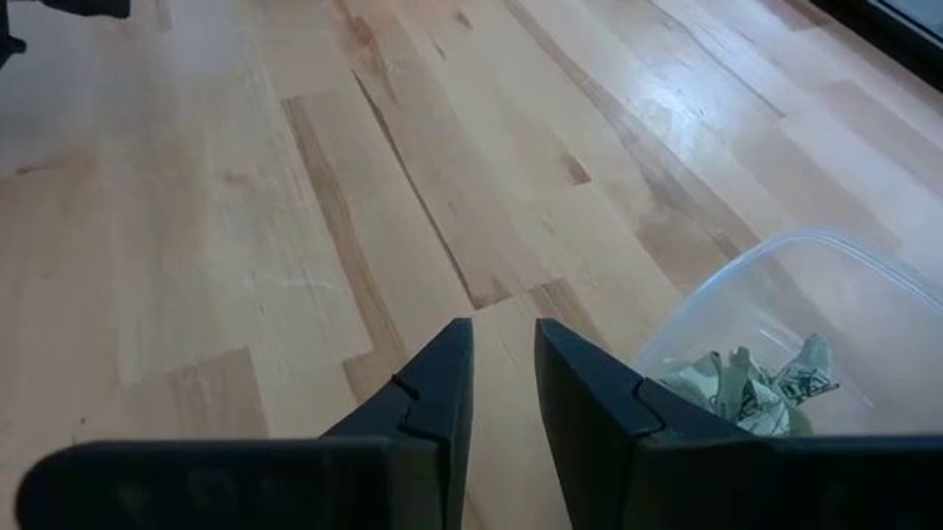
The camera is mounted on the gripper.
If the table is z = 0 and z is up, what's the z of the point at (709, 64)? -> 0.0cm.
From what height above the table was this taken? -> 17.6cm.
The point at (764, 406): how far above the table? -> 3.2cm.
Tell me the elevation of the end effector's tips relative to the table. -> 7.6cm.
